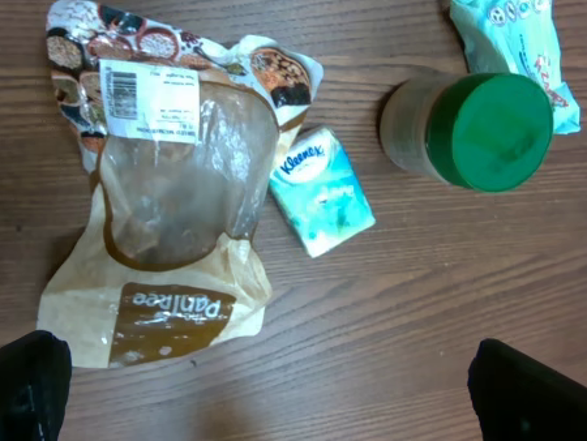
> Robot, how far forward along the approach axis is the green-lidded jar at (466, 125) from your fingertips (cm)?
15.3 cm
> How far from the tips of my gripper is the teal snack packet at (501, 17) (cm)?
28.8 cm
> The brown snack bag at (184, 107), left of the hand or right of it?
left
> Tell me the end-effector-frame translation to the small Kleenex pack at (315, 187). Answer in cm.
right 3.1 cm, then down 3.7 cm, then forward 18.2 cm
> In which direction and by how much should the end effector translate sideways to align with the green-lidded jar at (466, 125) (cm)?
right 10.8 cm
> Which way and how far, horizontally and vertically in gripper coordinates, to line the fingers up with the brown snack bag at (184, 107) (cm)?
left 4.3 cm, then up 2.2 cm
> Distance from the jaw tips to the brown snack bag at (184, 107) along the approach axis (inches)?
5.9 in
